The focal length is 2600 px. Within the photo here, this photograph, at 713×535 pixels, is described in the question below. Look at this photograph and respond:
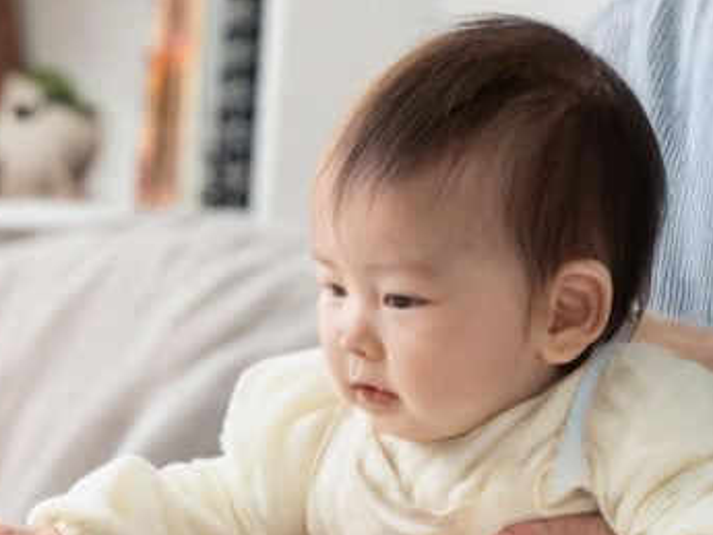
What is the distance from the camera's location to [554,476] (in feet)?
3.91

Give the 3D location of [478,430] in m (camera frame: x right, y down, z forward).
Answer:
(0.06, 0.08, 1.20)

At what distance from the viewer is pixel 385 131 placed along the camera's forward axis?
1175 mm

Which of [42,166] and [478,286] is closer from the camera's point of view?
[478,286]

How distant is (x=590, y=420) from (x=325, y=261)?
14cm

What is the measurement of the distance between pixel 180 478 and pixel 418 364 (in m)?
0.17

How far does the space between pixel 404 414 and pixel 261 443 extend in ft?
0.35

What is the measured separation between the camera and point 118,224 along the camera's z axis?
2.72 meters

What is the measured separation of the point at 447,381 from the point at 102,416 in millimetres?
1226

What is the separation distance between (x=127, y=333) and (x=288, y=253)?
18cm

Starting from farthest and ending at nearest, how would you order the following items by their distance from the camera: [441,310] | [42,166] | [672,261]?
[42,166], [672,261], [441,310]

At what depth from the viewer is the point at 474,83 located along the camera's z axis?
3.88 ft

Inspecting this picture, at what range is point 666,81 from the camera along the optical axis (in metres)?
1.52

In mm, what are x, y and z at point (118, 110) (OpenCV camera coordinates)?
(-311, -205, 3386)

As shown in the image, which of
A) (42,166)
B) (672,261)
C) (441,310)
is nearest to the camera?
(441,310)

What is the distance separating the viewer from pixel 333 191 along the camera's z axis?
3.89 ft

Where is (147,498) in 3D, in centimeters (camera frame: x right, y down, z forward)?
(-10, 11, 126)

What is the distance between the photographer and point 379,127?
3.87 feet

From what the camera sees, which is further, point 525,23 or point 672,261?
point 672,261

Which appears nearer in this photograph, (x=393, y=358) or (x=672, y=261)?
(x=393, y=358)

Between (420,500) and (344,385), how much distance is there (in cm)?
7

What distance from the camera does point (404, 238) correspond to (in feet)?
3.81

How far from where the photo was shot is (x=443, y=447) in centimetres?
121
